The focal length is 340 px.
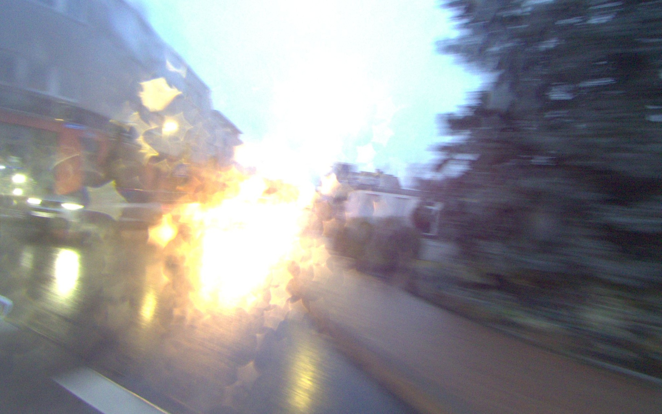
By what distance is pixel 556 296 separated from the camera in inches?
240

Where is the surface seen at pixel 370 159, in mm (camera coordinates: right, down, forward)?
(1446, -2042, 12843)

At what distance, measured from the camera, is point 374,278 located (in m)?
8.14

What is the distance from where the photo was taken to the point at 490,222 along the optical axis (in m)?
6.99

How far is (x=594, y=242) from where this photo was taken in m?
5.39

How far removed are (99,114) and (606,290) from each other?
20761 mm

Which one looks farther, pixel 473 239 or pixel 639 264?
pixel 473 239

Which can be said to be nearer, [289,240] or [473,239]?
[473,239]

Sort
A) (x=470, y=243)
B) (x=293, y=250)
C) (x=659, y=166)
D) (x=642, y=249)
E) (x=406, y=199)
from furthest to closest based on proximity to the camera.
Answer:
1. (x=406, y=199)
2. (x=293, y=250)
3. (x=470, y=243)
4. (x=642, y=249)
5. (x=659, y=166)

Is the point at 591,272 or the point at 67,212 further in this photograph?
the point at 67,212

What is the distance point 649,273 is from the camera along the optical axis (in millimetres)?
4875

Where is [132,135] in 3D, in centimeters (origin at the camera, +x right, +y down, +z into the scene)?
(-1188, -464, 2025)

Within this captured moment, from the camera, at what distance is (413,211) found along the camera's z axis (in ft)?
87.6

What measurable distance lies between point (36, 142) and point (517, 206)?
1879cm

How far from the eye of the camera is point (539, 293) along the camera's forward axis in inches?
250

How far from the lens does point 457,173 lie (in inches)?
276

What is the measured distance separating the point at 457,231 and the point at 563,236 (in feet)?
5.85

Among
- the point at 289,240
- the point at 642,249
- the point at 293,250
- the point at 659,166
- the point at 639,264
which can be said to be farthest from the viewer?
the point at 289,240

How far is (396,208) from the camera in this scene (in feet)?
88.7

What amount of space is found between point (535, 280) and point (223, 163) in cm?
3674

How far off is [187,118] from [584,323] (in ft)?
95.7

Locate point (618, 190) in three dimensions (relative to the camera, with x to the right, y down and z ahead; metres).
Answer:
(5.66, -0.49, 6.74)

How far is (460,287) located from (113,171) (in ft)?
56.4
